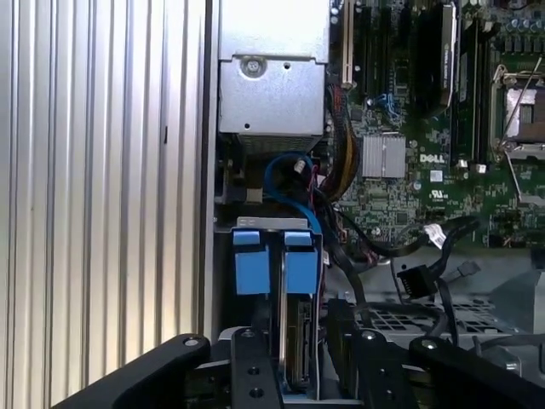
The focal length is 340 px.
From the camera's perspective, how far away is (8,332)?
0.359 metres

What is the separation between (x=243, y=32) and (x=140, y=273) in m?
0.276

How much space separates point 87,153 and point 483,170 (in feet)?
1.355

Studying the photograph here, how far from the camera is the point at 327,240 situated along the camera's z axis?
0.837 feet

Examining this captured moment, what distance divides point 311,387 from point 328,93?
21.8cm

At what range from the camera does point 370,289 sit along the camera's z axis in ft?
1.190

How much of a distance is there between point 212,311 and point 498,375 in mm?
149

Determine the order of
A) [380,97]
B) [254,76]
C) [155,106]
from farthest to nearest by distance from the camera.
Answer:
[155,106]
[380,97]
[254,76]

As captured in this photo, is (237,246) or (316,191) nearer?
(237,246)

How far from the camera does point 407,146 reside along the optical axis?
348 millimetres

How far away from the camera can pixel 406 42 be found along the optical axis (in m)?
0.345

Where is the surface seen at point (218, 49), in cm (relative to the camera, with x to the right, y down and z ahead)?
(-3.2, -9.3, 19.6)

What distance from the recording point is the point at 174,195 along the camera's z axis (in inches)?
14.53

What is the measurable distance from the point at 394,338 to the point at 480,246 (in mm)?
162

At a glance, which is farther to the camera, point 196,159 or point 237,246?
point 196,159

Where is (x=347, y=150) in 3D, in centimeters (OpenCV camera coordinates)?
(5.9, -4.6, 26.8)

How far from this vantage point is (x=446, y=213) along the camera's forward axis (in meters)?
0.352

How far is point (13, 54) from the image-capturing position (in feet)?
1.161

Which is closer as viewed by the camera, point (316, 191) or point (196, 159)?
point (316, 191)

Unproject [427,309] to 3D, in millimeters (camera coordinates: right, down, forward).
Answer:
(152, 99, 329)

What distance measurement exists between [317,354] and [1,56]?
0.429 metres

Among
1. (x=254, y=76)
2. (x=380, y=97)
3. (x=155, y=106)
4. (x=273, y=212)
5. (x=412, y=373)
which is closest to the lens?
(x=412, y=373)

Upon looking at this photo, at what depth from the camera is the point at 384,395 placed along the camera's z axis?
81mm
